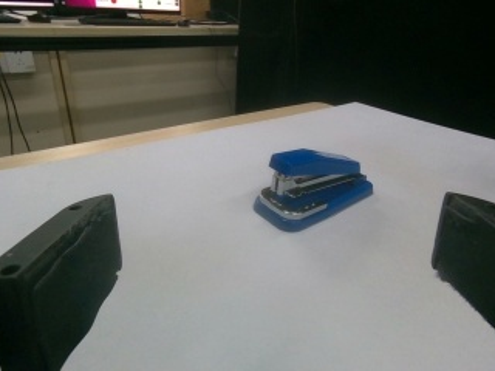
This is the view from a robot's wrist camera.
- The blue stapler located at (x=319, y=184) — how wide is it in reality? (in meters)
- The blue stapler located at (x=319, y=184): about 0.072 meters.
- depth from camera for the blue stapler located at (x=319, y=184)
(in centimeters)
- Its depth is about 32.5 centimeters.
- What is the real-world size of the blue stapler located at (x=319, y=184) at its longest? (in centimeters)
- I'd put the blue stapler located at (x=319, y=184) at 10.9 centimeters.
